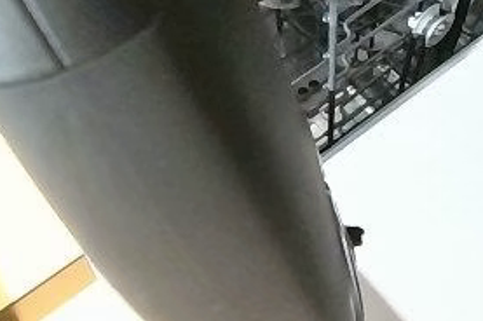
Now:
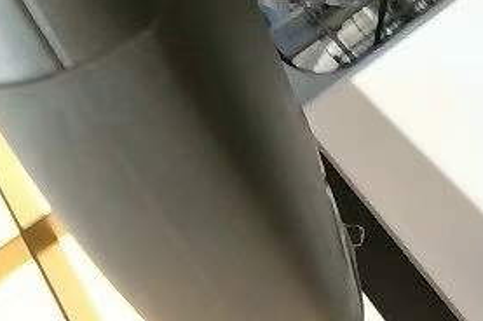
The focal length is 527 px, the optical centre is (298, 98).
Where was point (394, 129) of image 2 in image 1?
hidden
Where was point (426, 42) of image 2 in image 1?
[368, 145]
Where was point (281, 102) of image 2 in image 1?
on the gripper
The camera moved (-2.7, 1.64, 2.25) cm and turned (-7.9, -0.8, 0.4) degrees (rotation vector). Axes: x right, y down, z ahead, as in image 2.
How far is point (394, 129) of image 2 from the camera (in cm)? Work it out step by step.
Same point in image 1: hidden, so can't triangulate
Depth by eye ≈ 28.3 cm
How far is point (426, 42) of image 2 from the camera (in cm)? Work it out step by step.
Same point in image 1: (368, 145)
Lens distortion: small
Corrected for the turn = (368, 145) rotated by (7.9, 0.8, -0.4) degrees = (375, 72)
Disparity in x = 375 - 426 = -51 px
Pixels from centre = 375 - 298 = 77 px
Depth = (focal length * move right - pixels from centre * move ahead) / disparity = (527 * (-2.7) - 77 * 2.25) / (-51) = (-1422.9 - 173.25) / (-51) = -1596.15 / (-51) = 31.3 cm
